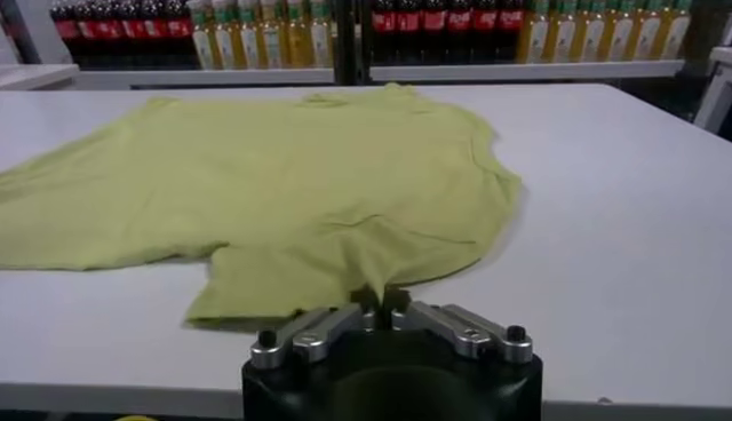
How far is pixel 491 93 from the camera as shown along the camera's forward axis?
62.1 centimetres

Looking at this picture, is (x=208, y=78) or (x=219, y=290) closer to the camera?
(x=219, y=290)

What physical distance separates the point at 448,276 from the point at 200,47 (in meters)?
1.196

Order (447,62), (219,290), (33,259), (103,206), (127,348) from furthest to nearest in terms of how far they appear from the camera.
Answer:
(447,62) → (103,206) → (33,259) → (219,290) → (127,348)

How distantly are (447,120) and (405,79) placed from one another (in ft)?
2.261

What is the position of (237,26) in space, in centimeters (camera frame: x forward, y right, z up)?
(113.0, -39.9, 56.4)

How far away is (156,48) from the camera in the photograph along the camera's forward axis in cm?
117.0

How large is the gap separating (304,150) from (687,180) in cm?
39.0

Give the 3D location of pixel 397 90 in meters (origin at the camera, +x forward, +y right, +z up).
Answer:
(0.620, 0.044, 0.203)

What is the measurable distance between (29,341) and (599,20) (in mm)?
1309

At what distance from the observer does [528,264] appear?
0.265 m

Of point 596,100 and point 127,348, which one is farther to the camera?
point 596,100

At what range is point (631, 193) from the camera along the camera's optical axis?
34.4cm

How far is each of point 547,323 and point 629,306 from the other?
5.7 centimetres

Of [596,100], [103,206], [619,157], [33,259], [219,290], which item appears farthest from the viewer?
[596,100]

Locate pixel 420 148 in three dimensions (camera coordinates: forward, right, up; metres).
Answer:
(0.434, 0.057, 0.076)

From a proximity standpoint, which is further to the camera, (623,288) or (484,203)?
(484,203)

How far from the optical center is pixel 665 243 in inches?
11.06

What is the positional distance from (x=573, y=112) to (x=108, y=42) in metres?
1.328

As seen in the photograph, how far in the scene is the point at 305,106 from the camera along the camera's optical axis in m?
0.571

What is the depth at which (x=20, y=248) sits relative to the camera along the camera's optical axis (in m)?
0.288

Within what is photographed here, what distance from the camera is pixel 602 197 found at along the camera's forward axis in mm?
340

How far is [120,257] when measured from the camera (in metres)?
0.276
